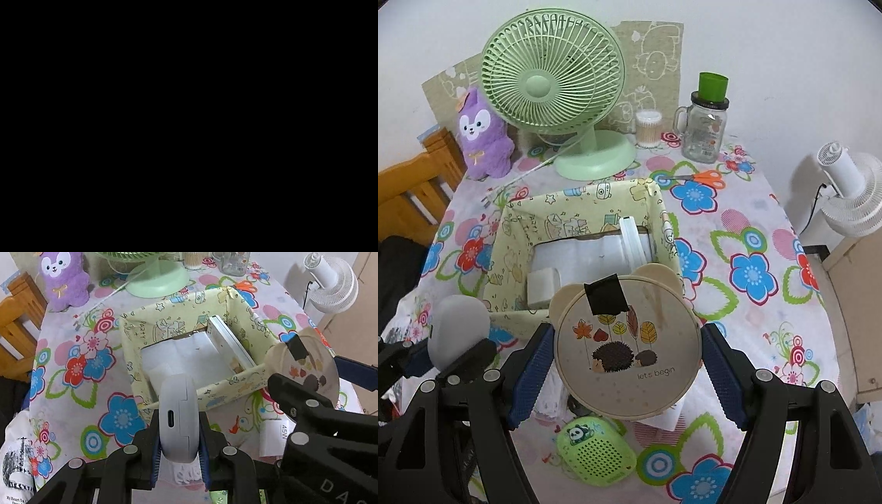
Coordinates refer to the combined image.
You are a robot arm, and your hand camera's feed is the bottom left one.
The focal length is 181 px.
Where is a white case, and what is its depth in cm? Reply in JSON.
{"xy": [179, 416], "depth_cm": 8.7}
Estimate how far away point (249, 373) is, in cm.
19.9
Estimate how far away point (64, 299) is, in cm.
38.3
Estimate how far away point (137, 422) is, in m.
0.27
